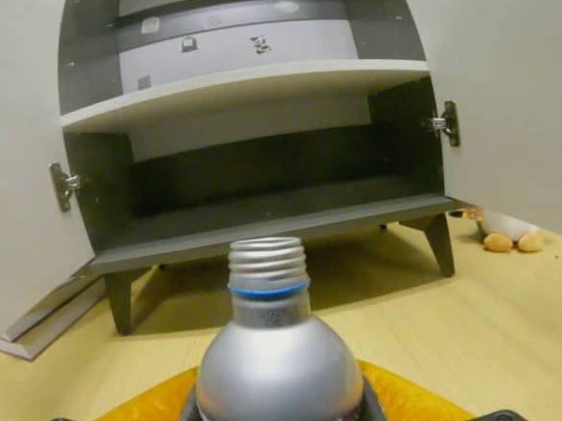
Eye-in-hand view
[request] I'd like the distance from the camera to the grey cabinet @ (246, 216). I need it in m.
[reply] 0.391 m.
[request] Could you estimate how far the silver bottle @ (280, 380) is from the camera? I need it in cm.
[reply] 7.2 cm.
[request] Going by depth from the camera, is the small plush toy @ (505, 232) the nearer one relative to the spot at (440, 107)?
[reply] Nope.
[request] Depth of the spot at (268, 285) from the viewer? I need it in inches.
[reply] 3.3 in.
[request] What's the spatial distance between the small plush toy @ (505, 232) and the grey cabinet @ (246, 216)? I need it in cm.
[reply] 40.0 cm.
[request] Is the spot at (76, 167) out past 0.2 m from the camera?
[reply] Yep.
